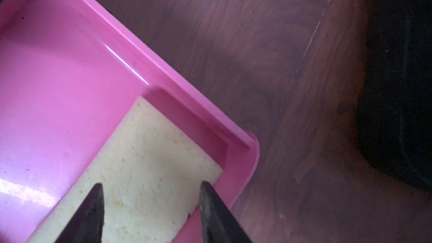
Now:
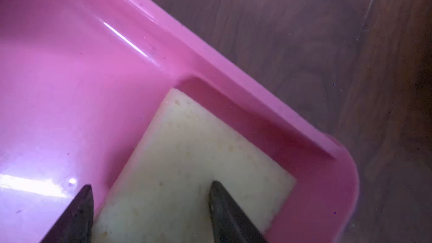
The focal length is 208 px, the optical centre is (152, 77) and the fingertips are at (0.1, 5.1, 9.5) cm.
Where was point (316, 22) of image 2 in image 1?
[266, 56]
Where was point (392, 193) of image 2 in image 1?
[312, 193]
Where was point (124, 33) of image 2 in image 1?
[115, 50]
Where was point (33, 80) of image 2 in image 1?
[45, 77]
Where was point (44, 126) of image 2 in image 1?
[52, 110]
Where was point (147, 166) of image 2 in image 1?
[114, 146]
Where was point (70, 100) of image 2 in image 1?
[70, 94]
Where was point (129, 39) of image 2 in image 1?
[118, 54]
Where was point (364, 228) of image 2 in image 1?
[289, 219]
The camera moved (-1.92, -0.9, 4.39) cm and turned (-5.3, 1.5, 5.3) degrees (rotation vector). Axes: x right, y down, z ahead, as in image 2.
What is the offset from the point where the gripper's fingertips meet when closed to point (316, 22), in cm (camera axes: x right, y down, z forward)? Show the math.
In image 1: (266, 56)
Lens distortion: small
Corrected for the turn = (266, 56) rotated by (5.3, -1.5, -5.3) degrees = (257, 26)
Disparity in x = 257 - 316 = -59 px
Pixels from centre = 257 - 152 = 105 px
Depth = (focal length * move right - pixels from centre * move ahead) / disparity = (208 * (-1.92) - 105 * 4.39) / (-59) = (-399.36 - 460.95) / (-59) = -860.31 / (-59) = 14.6 cm
Right of the camera ~ 11.5 cm
Down from the camera ~ -3.6 cm
Offset = (right, down, depth) - fingertips = (11.5, -3.6, 14.6) - (0.1, 5.1, 9.5) = (11.4, -8.7, 5.1) cm
Between the fingers? no
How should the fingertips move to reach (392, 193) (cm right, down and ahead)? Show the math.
In image 1: (312, 193)
Lens distortion: small
Corrected for the turn = (312, 193) rotated by (5.3, -1.5, -5.3) degrees = (306, 153)
Disparity in x = 306 - 392 = -86 px
Pixels from centre = 306 - 152 = 154 px
Depth = (focal length * move right - pixels from centre * move ahead) / disparity = (208 * (-1.92) - 154 * 4.39) / (-86) = (-399.36 - 676.06) / (-86) = -1075.42 / (-86) = 12.5 cm
Right of the camera ~ 14.5 cm
Down from the camera ~ 6.5 cm
Offset = (right, down, depth) - fingertips = (14.5, 6.5, 12.5) - (0.1, 5.1, 9.5) = (14.4, 1.4, 3.0) cm
Between the fingers? no
